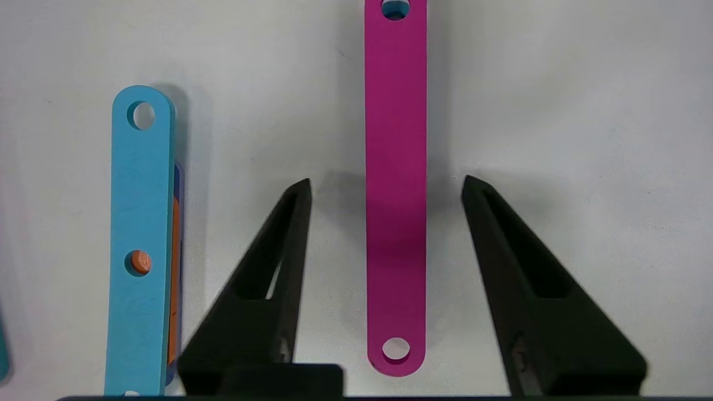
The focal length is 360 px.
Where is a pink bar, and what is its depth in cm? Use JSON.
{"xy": [394, 38], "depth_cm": 12.2}
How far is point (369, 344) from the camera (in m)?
0.131
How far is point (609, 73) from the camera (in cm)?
12.4
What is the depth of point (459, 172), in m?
0.128
